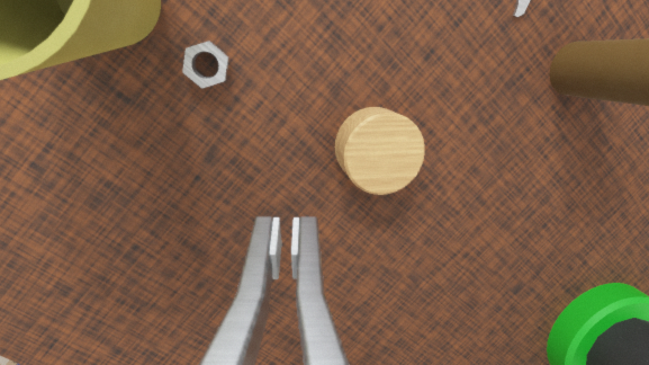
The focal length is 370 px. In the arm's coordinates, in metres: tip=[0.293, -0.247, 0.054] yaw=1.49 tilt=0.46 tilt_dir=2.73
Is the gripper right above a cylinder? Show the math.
Cylinder: at (379, 150)
Going straight down, the gripper lands at: (275, 167)
Gap right in the image ≈ 0.052 m
Gap up in the image ≈ 0.014 m
Image right, in the arm's axes = (cos(yaw), sin(yaw)) = (cos(1.49), sin(1.49)) = (0.081, 0.997)
Image up, in the arm's axes = (-sin(yaw), cos(yaw)) = (-0.997, 0.081)
Move = gap right · image right + gap up · image up = 0.052 · (0.081, 0.997) + 0.014 · (-0.997, 0.081) = (-0.010, 0.053) m
Goal = tip + move = (0.293, -0.247) + (-0.010, 0.053) = (0.283, -0.194) m
Length of the move = √((-0.010)² + 0.053²) = 0.054 m
Lined up (within 0.02 m)? 0.054 ≥ 0.02, so no
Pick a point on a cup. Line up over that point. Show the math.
Cup: at (41, 1)
Going straight down, the gripper lands at: (275, 167)
Gap right in the image ≈ -0.094 m
Gap up in the image ≈ 0.080 m
Image right, in the arm's axes = (cos(yaw), sin(yaw)) = (cos(1.49), sin(1.49)) = (0.081, 0.997)
Image up, in the arm's axes = (-sin(yaw), cos(yaw)) = (-0.997, 0.081)
Move = gap right · image right + gap up · image up = -0.094 · (0.081, 0.997) + 0.080 · (-0.997, 0.081) = (-0.087, -0.087) m
Goal = tip + move = (0.293, -0.247) + (-0.087, -0.087) = (0.206, -0.334) m
Length of the move = √((-0.087)² + (-0.087)²) = 0.123 m
Lined up already (within 0.02 m)? 0.123 ≥ 0.02, so no
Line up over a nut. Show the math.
Nut: at (192, 69)
Going straight down, the gripper lands at: (275, 167)
Gap right in the image ≈ -0.037 m
Gap up in the image ≈ 0.053 m
Image right, in the arm's axes = (cos(yaw), sin(yaw)) = (cos(1.49), sin(1.49)) = (0.081, 0.997)
Image up, in the arm's axes = (-sin(yaw), cos(yaw)) = (-0.997, 0.081)
Move = gap right · image right + gap up · image up = -0.037 · (0.081, 0.997) + 0.053 · (-0.997, 0.081) = (-0.056, -0.033) m
Goal = tip + move = (0.293, -0.247) + (-0.056, -0.033) = (0.237, -0.280) m
Length of the move = √((-0.056)² + (-0.033)²) = 0.065 m
Lined up already (within 0.02 m)? 0.065 ≥ 0.02, so no
